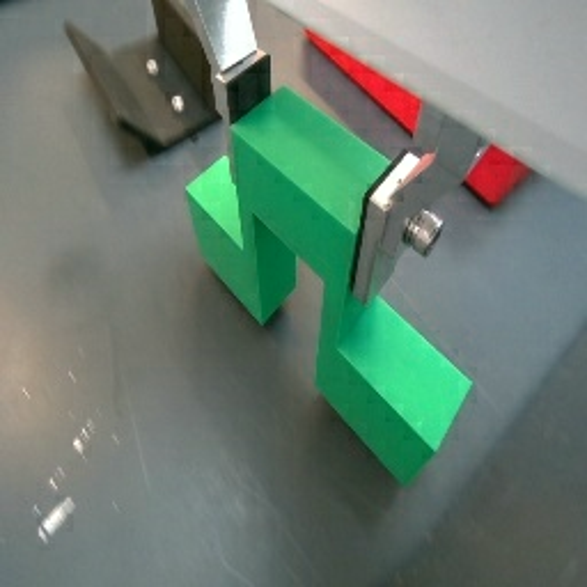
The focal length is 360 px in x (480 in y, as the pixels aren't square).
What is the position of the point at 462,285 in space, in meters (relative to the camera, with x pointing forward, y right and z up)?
(0.245, 0.120, 0.004)

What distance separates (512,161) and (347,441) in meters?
0.185

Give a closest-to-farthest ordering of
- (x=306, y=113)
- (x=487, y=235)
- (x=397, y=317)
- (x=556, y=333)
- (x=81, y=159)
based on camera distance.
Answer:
(x=306, y=113)
(x=397, y=317)
(x=556, y=333)
(x=487, y=235)
(x=81, y=159)

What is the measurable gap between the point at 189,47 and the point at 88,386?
0.218m

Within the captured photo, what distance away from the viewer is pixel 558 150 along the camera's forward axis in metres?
0.061

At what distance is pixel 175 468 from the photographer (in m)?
0.191

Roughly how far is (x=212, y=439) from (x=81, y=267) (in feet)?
0.435

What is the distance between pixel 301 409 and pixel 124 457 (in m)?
0.099

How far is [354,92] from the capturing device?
333 millimetres

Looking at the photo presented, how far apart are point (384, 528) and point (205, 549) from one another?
90mm

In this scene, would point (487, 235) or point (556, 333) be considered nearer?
point (556, 333)

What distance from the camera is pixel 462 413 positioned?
8.14 inches

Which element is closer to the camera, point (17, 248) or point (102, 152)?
point (17, 248)

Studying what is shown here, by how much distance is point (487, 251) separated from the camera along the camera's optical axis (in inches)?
10.14

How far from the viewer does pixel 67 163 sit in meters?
0.286

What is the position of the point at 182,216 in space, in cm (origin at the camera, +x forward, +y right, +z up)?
(26.5, -7.8, 4.3)

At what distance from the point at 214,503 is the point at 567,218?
0.971ft

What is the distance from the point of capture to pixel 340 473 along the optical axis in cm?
19.2

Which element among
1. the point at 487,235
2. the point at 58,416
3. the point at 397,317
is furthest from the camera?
the point at 487,235

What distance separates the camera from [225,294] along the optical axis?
23.8 centimetres

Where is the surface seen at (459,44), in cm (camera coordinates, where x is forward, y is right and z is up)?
(6.5, 3.1, 3.4)

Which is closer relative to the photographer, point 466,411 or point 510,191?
point 466,411

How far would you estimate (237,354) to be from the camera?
220mm
